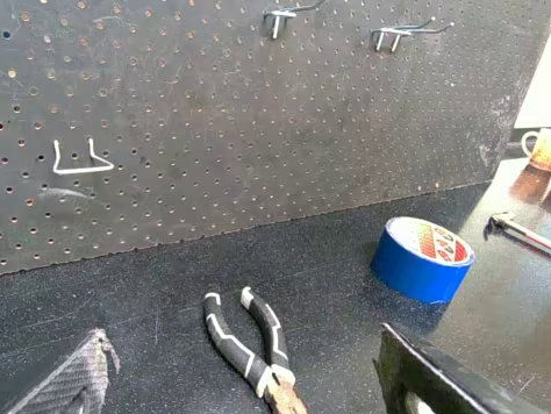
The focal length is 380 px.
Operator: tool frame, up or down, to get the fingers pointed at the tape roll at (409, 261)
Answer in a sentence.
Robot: To aim directly at the tape roll at (409, 261), the end effector must shift, in its own frame, down.
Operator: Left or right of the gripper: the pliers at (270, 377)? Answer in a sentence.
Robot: To center on the pliers at (270, 377), the arm must translate right.
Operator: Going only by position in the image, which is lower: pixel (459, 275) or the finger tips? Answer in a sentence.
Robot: In the image, the finger tips appear lower than pixel (459, 275).
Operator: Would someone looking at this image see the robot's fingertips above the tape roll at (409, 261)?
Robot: No.
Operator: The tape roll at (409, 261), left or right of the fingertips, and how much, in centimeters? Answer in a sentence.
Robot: The TCP must translate sideways to align with the tape roll at (409, 261), by 13.6cm right.
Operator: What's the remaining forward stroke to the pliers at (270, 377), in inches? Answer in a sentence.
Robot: The forward distance from the fingertips along the tool axis to the pliers at (270, 377) is 4.1in.
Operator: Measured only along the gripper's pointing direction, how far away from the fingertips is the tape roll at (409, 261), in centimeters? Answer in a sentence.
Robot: Only counting the approach direction, the tape roll at (409, 261) is forward of the fingertip plane by 20.1cm.
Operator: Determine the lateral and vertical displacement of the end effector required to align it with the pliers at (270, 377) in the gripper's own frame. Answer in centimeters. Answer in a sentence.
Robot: In gripper coordinates, pointing the fingers straight at the pliers at (270, 377) calls for a shift of 1.8cm right and 13.6cm down.
